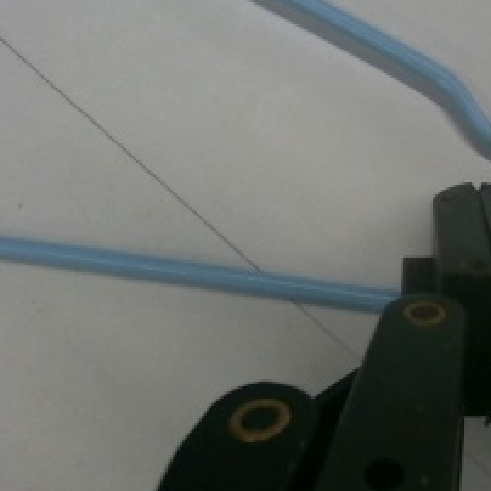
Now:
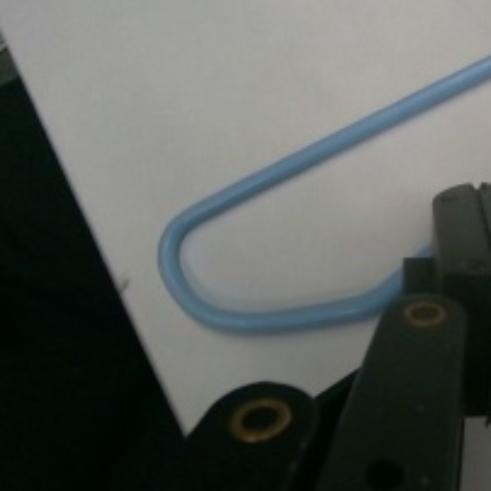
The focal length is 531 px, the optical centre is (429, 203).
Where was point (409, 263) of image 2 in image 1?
on the gripper
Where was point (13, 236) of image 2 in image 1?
out of view
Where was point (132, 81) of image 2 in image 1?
out of view
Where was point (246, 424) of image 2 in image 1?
on the gripper
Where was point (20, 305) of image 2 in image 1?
out of view
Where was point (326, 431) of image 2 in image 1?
on the gripper
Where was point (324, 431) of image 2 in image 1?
on the gripper
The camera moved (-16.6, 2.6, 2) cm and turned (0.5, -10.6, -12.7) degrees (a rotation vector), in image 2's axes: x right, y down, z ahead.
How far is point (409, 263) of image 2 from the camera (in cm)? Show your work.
Same point in image 1: it moves with the camera, so can't triangulate
Depth by eye ≈ 8.5 cm
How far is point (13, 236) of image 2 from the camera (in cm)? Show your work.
Same point in image 1: out of view, so can't triangulate
Depth by eye ≈ 24.5 cm
